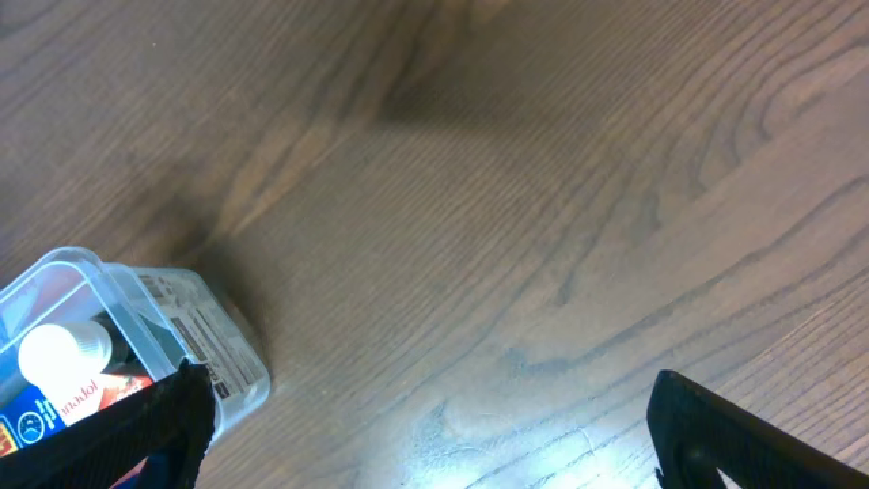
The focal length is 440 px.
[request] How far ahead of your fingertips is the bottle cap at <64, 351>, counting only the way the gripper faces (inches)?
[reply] 3.4 inches
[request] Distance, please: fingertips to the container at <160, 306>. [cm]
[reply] 21.0 centimetres
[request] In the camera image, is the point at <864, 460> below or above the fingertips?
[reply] below
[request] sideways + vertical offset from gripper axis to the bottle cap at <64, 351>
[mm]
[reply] 167 millimetres left, 56 millimetres down
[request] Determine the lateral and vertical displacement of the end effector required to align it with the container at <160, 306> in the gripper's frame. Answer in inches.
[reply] 5.9 inches left, 2.4 inches down
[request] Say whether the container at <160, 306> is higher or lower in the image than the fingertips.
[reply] higher
